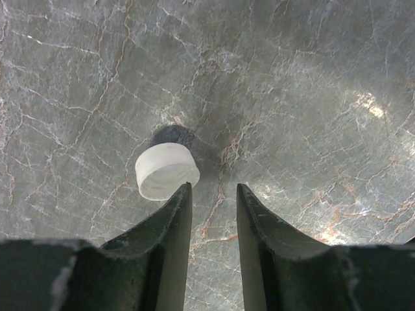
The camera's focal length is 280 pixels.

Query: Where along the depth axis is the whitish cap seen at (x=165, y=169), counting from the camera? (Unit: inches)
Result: 5.5in
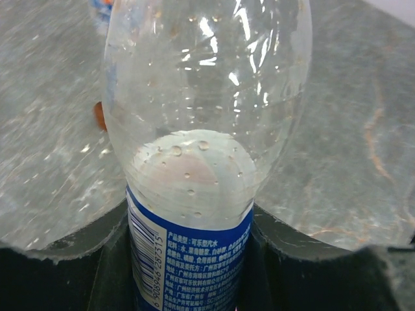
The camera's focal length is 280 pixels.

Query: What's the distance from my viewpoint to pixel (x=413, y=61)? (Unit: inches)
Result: 19.6in
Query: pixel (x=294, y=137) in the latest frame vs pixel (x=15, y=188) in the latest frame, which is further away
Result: pixel (x=294, y=137) in the latest frame
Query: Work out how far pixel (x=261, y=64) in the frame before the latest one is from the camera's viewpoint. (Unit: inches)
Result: 5.2in
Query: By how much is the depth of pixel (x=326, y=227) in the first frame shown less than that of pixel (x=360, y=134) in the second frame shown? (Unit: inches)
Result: 9.4in
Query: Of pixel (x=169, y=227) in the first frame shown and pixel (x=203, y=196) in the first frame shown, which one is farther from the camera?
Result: pixel (x=203, y=196) in the first frame shown
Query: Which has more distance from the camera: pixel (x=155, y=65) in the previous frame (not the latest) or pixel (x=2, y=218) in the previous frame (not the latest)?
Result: pixel (x=2, y=218) in the previous frame (not the latest)
